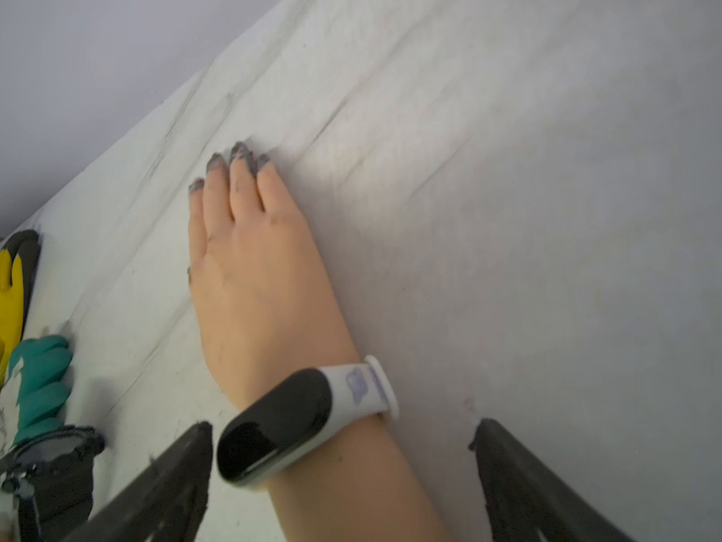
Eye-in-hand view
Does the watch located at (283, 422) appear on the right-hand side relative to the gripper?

Nope

